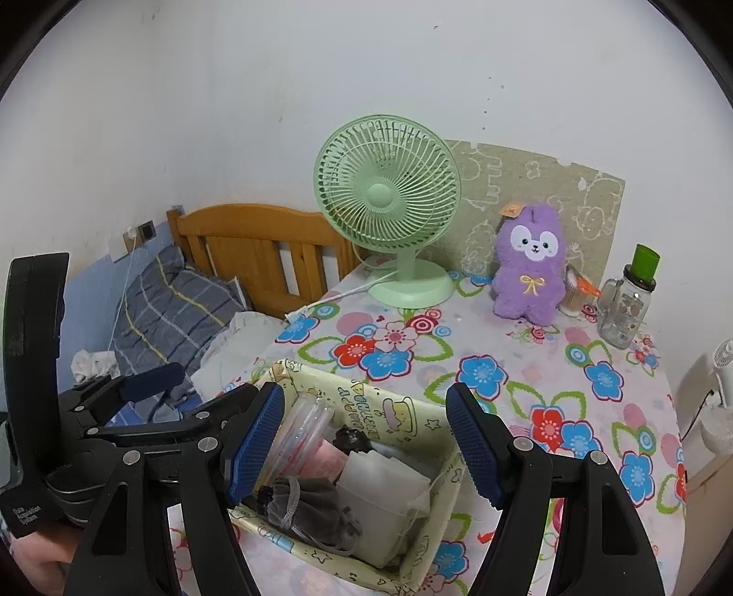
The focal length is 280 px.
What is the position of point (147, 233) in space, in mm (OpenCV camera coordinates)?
(-961, -358, 941)

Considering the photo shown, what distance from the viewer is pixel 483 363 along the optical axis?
37.7 centimetres

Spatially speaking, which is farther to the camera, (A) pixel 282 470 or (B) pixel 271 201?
(B) pixel 271 201

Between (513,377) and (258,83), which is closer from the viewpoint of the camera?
(513,377)

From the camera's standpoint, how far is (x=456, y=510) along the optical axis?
21.9 centimetres

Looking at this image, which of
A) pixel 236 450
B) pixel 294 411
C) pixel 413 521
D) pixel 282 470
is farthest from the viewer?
pixel 294 411

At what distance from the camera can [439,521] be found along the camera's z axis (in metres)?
0.14

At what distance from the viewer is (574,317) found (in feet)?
1.45

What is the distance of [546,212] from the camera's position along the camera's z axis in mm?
421

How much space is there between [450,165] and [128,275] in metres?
1.24

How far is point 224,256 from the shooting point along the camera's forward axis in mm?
950

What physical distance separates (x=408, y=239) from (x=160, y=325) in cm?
84.2

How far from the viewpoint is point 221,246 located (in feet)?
3.04

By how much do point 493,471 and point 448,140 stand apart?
0.56 metres

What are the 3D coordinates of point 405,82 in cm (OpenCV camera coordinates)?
(8.3, -46.0, 41.8)

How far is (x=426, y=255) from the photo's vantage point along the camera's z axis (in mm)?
627

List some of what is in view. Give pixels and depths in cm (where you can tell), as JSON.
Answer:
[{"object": "green cap", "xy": [645, 263]}, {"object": "green desk fan", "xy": [390, 206], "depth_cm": 36.1}, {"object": "purple plush toy", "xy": [531, 266], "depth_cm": 40.9}, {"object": "white folded packet", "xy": [390, 486], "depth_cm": 18.1}, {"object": "pale yellow cartoon-print box", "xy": [366, 404], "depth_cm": 24.8}, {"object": "grey mesh bath pouf", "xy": [311, 508]}]

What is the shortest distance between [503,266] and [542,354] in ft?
0.55
